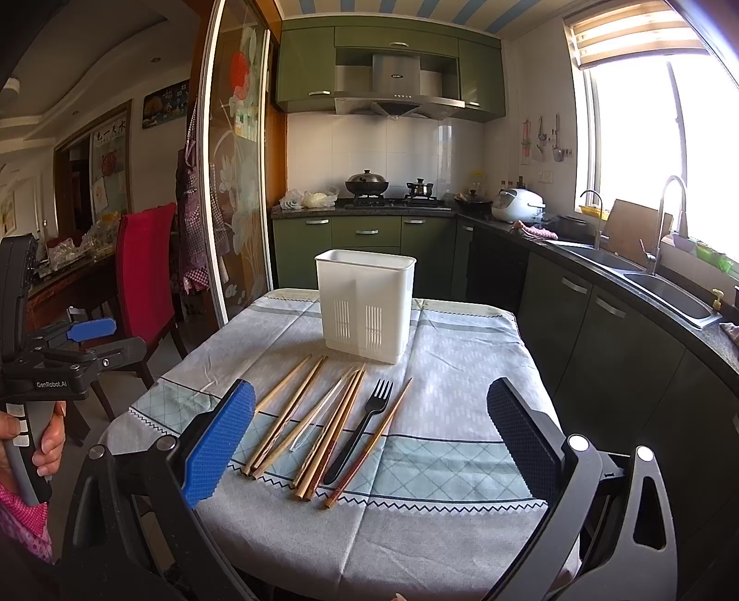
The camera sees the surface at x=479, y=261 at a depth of 1.56 metres.
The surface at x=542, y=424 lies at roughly 0.08 metres from the camera.
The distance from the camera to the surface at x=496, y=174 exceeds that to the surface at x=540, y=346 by 1.00 metres.
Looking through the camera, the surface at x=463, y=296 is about 1.87 metres away.
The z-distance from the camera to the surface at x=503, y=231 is 1.24 metres.
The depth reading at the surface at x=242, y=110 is 1.12 metres.
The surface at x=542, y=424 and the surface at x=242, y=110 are 1.64 metres apart.
